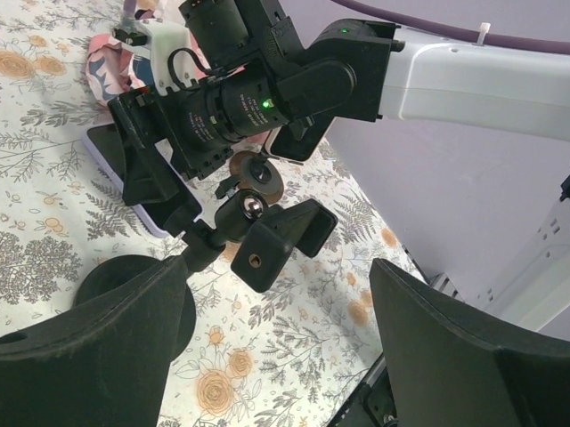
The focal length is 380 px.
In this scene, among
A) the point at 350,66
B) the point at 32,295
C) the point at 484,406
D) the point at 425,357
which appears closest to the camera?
the point at 484,406

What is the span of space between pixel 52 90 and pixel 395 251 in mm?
594

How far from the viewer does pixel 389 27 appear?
287 millimetres

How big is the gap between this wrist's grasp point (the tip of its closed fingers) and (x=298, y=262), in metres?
0.393

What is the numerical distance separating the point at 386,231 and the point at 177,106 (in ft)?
1.679

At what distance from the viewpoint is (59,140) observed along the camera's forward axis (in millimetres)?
406

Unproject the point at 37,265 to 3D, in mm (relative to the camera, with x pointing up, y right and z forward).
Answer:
(-45, -215, 331)

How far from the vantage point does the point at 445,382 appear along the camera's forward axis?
0.082 m

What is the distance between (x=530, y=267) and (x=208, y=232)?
297 mm

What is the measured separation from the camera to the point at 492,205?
2.338ft

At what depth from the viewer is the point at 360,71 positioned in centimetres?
26.7

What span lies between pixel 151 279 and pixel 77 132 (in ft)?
1.247

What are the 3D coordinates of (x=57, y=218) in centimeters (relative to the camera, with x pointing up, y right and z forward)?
(-0.5, -21.7, 36.3)

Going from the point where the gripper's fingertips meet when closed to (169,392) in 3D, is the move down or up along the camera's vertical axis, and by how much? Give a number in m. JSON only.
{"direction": "down", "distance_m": 0.142}

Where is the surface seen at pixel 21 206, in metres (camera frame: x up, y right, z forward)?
(0.006, -0.241, 0.347)

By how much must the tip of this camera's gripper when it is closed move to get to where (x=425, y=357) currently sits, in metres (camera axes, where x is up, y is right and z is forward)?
(-0.015, 0.037, -0.055)

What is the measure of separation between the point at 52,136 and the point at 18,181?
7.0cm

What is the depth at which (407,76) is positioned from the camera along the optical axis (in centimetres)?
26.5

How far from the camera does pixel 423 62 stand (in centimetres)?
26.0

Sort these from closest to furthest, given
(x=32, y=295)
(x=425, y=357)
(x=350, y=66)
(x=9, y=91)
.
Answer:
1. (x=425, y=357)
2. (x=350, y=66)
3. (x=32, y=295)
4. (x=9, y=91)

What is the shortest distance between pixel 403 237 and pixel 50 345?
2.675ft

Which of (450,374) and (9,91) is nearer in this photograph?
(450,374)

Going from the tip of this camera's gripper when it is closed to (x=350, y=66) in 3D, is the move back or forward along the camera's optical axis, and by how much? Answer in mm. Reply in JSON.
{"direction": "forward", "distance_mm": 117}

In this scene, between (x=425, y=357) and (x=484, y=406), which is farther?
(x=425, y=357)

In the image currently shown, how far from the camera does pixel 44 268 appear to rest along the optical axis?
13.10 inches

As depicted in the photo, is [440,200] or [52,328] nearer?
[52,328]

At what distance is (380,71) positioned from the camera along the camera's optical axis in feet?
0.863
